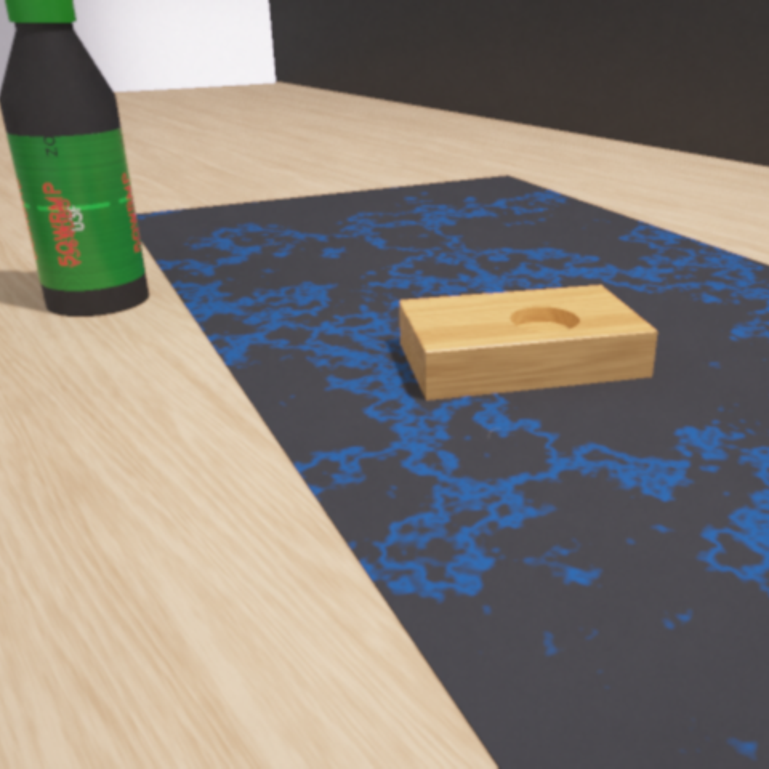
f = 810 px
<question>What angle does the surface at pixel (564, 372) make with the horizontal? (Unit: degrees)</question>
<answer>90</answer>
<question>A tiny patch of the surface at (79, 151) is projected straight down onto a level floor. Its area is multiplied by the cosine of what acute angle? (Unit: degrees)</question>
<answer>90</answer>
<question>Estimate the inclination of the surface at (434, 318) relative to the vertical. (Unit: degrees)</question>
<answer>90</answer>
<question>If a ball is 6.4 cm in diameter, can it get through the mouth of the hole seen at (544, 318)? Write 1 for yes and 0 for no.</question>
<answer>0</answer>
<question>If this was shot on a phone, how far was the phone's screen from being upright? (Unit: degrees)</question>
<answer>26</answer>
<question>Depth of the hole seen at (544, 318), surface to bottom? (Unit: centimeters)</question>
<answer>0.8</answer>
